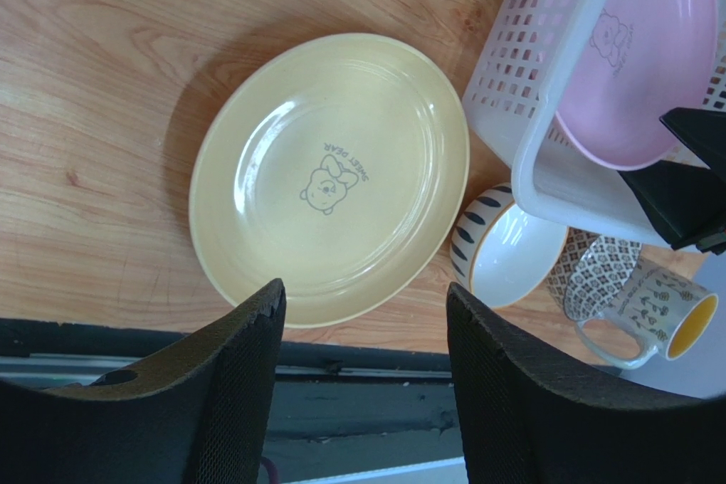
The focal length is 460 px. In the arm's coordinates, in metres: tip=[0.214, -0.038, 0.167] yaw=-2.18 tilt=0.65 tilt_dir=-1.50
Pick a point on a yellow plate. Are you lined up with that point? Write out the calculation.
Yellow plate: at (330, 173)
Spot straight below the gripper: (233, 158)
Error right in the image ≈ 0.066 m
Error up in the image ≈ -0.025 m
Image right, in the arm's axes = (cos(yaw), sin(yaw)) = (cos(-2.18), sin(-2.18)) = (-0.572, -0.820)
Image up, in the arm's axes = (-sin(yaw), cos(yaw)) = (0.820, -0.572)
Move = error right × image right + error up × image up = 0.066 × (-0.572, -0.820) + (-0.025) × (0.820, -0.572) = (-0.058, -0.040) m
New position = tip + move = (0.214, -0.038) + (-0.058, -0.040) = (0.156, -0.078) m
Distance to move = √((-0.058)² + (-0.040)²) = 0.070 m
Lined up (within 0.02 m)? 0.070 ≥ 0.02, so no
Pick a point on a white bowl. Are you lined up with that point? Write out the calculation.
White bowl: at (507, 243)
Spot straight below the gripper: (233, 158)
Error right in the image ≈ 0.225 m
Error up in the image ≈ -0.110 m
Image right, in the arm's axes = (cos(yaw), sin(yaw)) = (cos(-2.18), sin(-2.18)) = (-0.572, -0.820)
Image up, in the arm's axes = (-sin(yaw), cos(yaw)) = (0.820, -0.572)
Move = error right × image right + error up × image up = 0.225 × (-0.572, -0.820) + (-0.110) × (0.820, -0.572) = (-0.219, -0.122) m
New position = tip + move = (0.214, -0.038) + (-0.219, -0.122) = (-0.005, -0.160) m
Distance to move = √((-0.219)² + (-0.122)²) = 0.251 m
Lined up (within 0.02 m)? 0.251 ≥ 0.02, so no
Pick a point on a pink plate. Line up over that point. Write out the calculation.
Pink plate: at (647, 61)
Spot straight below the gripper: (233, 158)
Error right in the image ≈ 0.359 m
Error up in the image ≈ 0.035 m
Image right, in the arm's axes = (cos(yaw), sin(yaw)) = (cos(-2.18), sin(-2.18)) = (-0.572, -0.820)
Image up, in the arm's axes = (-sin(yaw), cos(yaw)) = (0.820, -0.572)
Move = error right × image right + error up × image up = 0.359 × (-0.572, -0.820) + 0.035 × (0.820, -0.572) = (-0.177, -0.314) m
New position = tip + move = (0.214, -0.038) + (-0.177, -0.314) = (0.037, -0.352) m
Distance to move = √((-0.177)² + (-0.314)²) = 0.360 m
Lined up already (within 0.02 m)? 0.360 ≥ 0.02, so no
